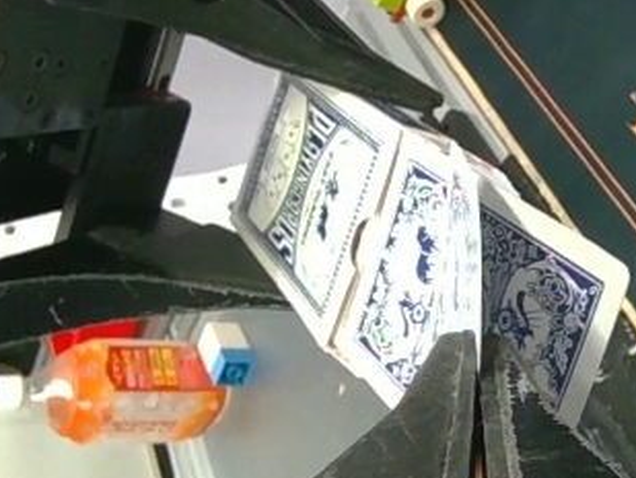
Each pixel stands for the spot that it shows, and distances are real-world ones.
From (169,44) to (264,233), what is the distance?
0.06 metres

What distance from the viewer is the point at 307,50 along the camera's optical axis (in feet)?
0.82

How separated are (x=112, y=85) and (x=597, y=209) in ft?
1.10

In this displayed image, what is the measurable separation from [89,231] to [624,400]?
329 millimetres

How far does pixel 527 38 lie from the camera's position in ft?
1.92

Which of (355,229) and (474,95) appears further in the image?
(474,95)

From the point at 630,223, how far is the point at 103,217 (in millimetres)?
322

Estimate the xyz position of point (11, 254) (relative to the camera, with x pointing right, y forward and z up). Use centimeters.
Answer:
(-7.9, 25.4, -0.4)

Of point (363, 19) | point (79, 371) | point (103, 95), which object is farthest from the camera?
point (79, 371)

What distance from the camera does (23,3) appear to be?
221mm

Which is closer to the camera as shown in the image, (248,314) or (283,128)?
(283,128)

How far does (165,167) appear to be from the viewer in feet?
0.94

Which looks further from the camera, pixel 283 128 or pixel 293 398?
pixel 293 398

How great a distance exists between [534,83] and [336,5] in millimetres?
266

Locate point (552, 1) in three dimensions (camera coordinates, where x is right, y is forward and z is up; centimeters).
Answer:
(15.2, 56.5, 15.5)

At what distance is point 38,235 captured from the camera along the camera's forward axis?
0.838ft

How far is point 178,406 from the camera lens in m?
0.88

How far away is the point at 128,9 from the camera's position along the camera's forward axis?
22.5 cm

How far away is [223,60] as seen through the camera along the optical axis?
78.9cm

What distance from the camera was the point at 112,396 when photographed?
2.774 ft

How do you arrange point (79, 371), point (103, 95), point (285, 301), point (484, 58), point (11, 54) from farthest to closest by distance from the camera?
point (79, 371)
point (484, 58)
point (285, 301)
point (103, 95)
point (11, 54)

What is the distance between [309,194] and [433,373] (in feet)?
0.51

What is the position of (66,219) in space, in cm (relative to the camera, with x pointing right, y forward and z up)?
(-6.6, 25.9, 0.5)
